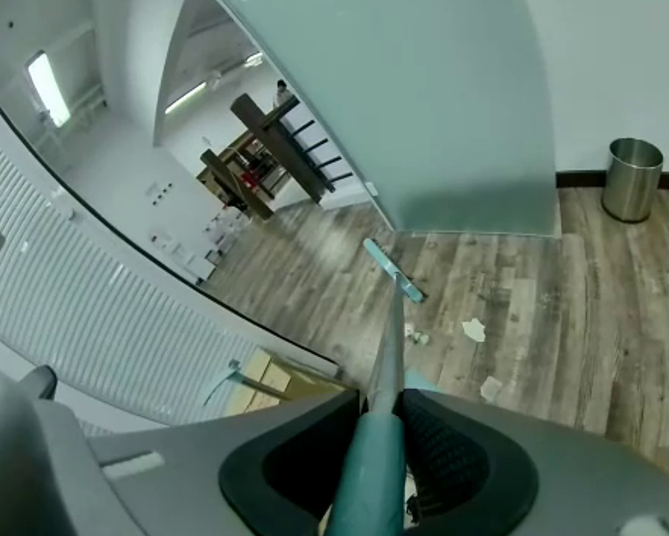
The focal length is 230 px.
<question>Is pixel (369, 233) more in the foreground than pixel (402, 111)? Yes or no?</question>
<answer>no</answer>
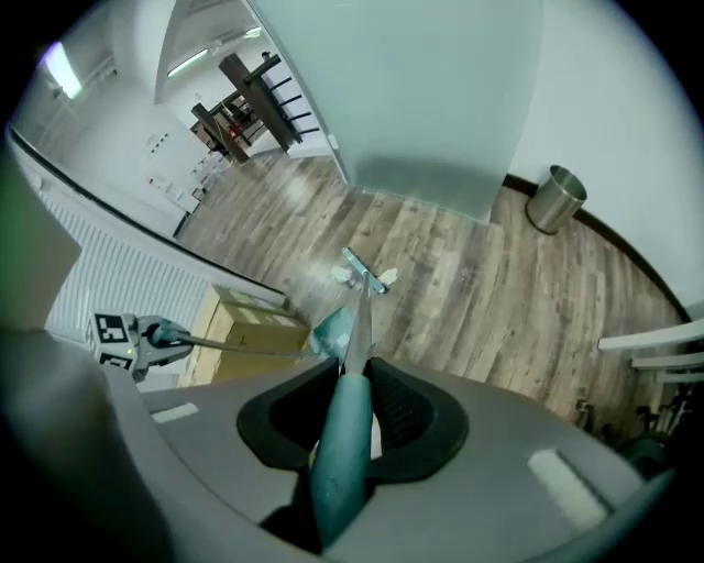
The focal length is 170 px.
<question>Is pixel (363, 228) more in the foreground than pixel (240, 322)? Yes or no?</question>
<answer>no</answer>
